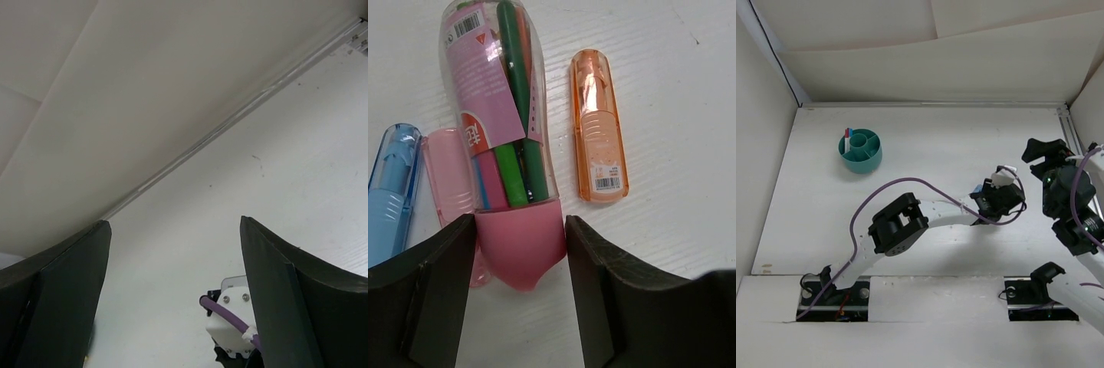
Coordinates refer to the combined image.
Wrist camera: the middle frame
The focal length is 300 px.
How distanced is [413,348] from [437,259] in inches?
0.99

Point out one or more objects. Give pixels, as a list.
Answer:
- clear case (485,84)

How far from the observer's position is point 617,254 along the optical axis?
0.094m

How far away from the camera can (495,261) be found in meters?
0.129

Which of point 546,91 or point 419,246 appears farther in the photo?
point 546,91

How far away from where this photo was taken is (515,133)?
12.3cm

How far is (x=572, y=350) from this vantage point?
0.169 meters

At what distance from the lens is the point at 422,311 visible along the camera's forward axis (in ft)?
0.241

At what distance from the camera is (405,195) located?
0.149m

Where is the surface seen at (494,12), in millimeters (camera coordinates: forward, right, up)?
(120, -23, 69)

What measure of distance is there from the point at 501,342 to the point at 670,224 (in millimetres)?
117

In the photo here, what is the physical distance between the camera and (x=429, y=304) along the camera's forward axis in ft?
0.258

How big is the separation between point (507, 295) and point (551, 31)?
5.97 inches

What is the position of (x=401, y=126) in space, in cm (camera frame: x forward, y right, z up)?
(15.0, -7.8, 3.0)

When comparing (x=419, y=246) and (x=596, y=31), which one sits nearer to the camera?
(x=419, y=246)

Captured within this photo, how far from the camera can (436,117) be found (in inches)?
6.38

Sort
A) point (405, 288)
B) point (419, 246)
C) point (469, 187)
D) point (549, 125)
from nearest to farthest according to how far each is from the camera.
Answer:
point (405, 288) → point (419, 246) → point (469, 187) → point (549, 125)

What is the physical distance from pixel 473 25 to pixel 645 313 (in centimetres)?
11.9
